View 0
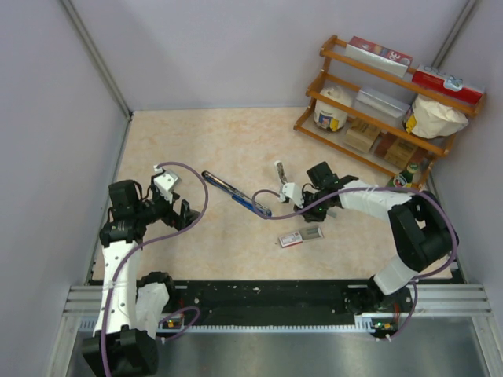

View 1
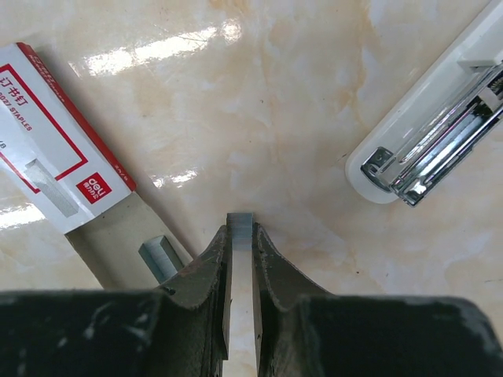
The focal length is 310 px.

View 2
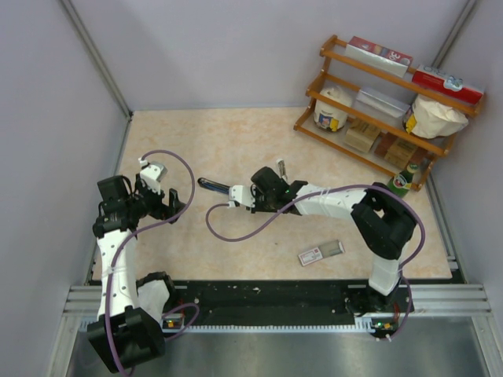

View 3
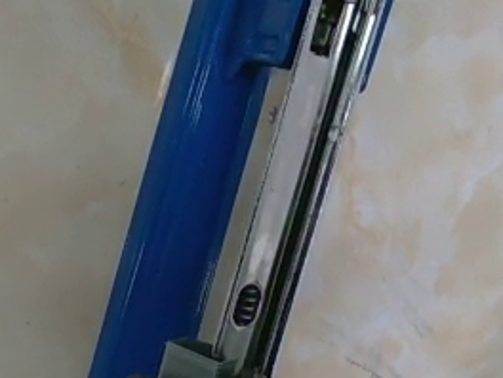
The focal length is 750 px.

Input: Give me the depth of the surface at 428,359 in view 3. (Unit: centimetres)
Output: 21.3
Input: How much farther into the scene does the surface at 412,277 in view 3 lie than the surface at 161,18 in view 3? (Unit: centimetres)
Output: 4.6
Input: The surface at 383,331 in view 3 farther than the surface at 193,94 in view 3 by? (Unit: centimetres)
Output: 4.9
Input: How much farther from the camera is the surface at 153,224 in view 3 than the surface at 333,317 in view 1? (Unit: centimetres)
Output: 12.3
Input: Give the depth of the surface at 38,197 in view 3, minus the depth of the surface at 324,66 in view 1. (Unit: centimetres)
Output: 2.7
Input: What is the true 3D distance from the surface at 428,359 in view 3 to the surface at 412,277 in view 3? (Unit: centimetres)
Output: 2.8
